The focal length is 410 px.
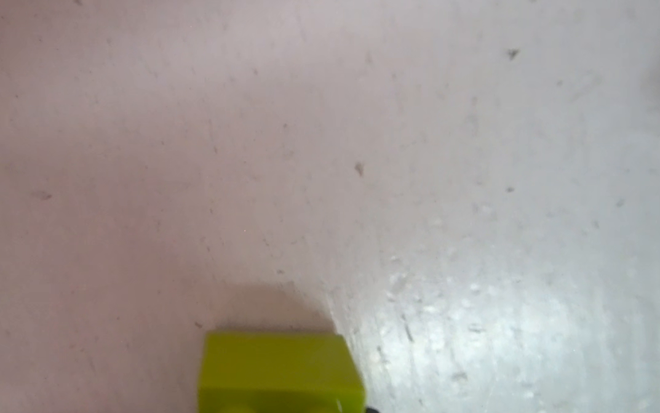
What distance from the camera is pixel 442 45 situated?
9.0 centimetres

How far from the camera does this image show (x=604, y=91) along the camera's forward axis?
0.097m

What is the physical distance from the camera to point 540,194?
99mm

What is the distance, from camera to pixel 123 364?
93mm

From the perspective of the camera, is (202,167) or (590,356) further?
(590,356)

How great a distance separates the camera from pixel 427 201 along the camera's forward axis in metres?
0.096

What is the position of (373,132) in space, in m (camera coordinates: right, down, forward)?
(0.008, -0.014, 0.091)

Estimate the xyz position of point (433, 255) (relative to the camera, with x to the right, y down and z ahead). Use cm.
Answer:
(2.1, 1.0, 9.8)

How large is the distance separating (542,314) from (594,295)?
0.43 inches

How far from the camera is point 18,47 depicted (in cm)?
7.6

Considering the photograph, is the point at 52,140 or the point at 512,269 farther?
the point at 512,269

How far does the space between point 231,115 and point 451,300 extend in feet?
0.203

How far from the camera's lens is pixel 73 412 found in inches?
3.65

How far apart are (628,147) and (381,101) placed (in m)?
0.049

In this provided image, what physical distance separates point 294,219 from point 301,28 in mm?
37

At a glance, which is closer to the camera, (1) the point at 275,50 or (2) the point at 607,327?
(1) the point at 275,50

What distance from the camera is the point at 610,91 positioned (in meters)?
0.097

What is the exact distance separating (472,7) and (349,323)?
66 mm

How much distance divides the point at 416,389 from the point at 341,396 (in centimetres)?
3.1

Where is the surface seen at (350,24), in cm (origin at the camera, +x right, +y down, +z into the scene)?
(0.3, -3.4, 8.6)

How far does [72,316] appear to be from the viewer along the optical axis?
3.47 inches
